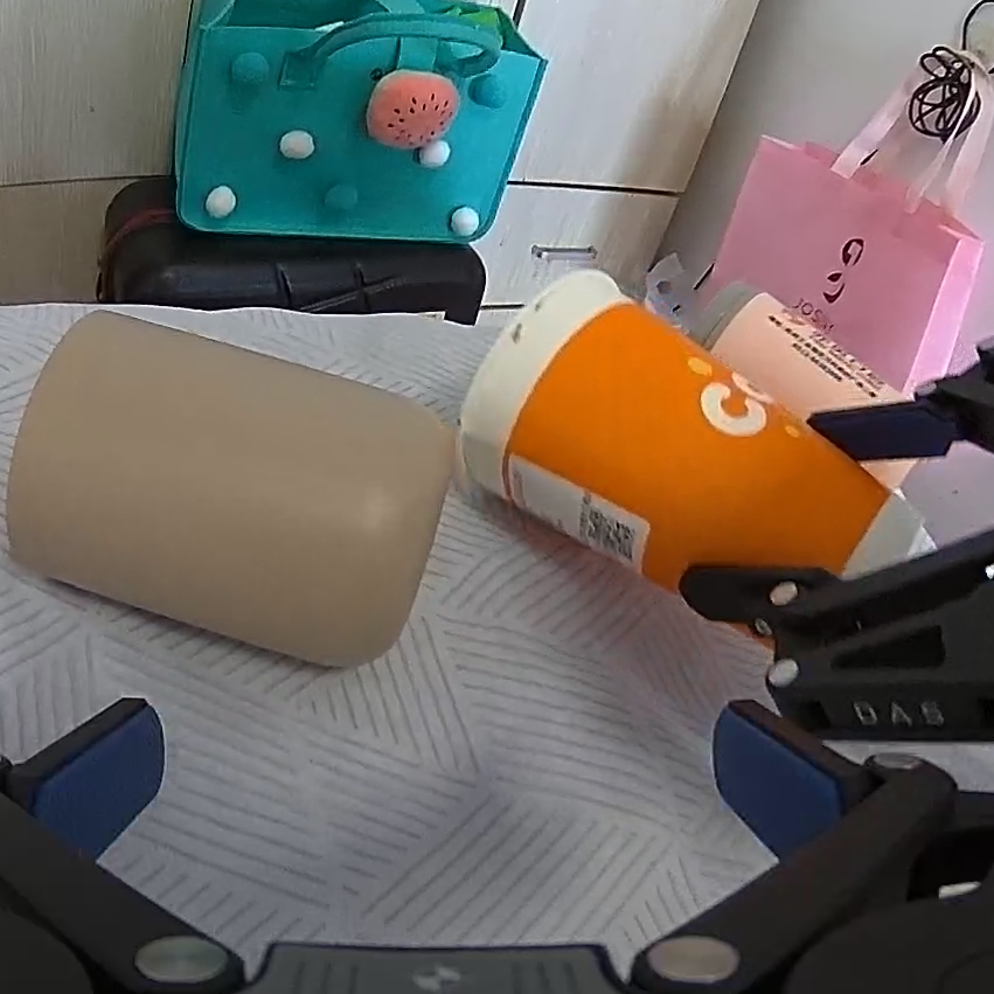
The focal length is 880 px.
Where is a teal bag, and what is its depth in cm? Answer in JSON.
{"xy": [333, 106], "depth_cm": 63.8}
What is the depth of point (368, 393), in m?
0.228
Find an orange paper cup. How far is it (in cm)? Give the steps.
Pixel: (598, 417)
Opposite edges: (620, 561), (752, 385)
Size in the image = sqrt((752 - 620)**2 + (561 - 385)**2) = 220 px
True size ~ 6.7 cm
Depth = focal length * true size / size in the image = 880 * 6.7 / 220 = 26.8 cm
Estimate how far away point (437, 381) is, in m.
0.359
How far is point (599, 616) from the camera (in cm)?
28.8
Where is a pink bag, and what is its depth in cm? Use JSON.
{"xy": [871, 254], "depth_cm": 79.3}
